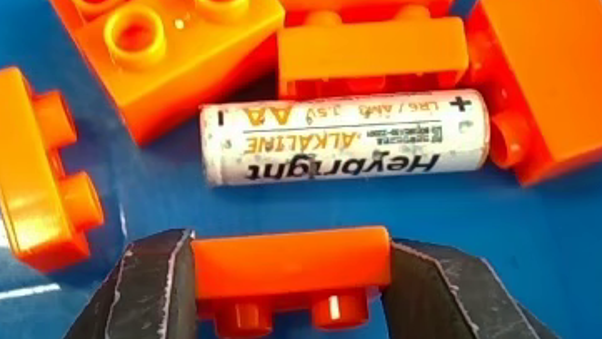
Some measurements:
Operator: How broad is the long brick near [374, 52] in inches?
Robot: 0.4 inches
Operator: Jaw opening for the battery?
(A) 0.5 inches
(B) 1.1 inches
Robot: (A)
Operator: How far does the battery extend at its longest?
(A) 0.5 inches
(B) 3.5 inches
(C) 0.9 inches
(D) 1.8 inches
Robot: (D)
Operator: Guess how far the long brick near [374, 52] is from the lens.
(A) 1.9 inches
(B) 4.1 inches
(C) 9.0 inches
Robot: (B)
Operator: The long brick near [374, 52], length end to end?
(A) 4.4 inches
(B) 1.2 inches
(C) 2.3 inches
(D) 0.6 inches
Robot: (B)
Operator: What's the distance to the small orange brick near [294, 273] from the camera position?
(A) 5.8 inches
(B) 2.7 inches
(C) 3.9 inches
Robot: (C)
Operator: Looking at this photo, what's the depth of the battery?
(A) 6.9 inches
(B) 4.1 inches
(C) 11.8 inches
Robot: (B)
